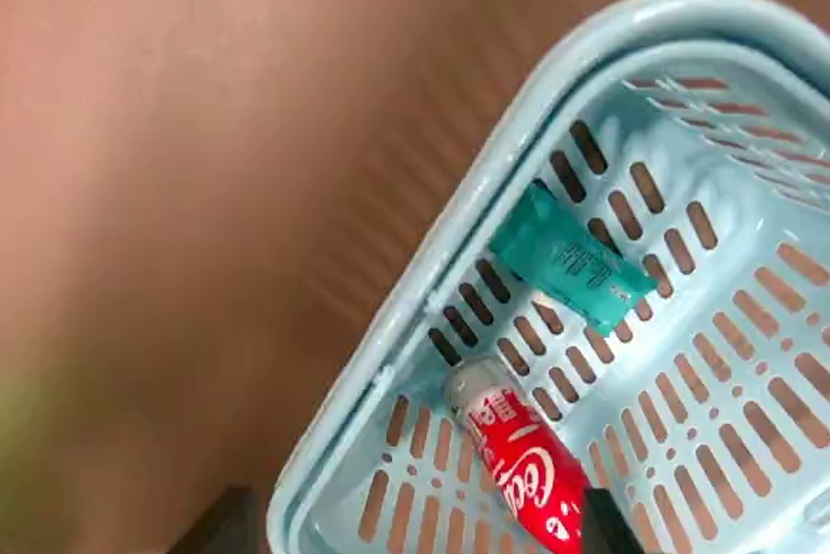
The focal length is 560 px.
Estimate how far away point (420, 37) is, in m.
0.332
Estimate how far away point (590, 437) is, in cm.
43.6
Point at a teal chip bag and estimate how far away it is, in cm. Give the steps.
Position in the image: (540, 244)
Edges: (544, 291), (591, 236)
Size in pixels = sqrt((591 - 544)**2 + (291 - 236)**2) = 72 px
Real size ~ 4.7 cm
Depth = focal length * real size / size in pixels = 560 * 4.7 / 72 = 36.6 cm
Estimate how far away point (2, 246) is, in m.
0.409
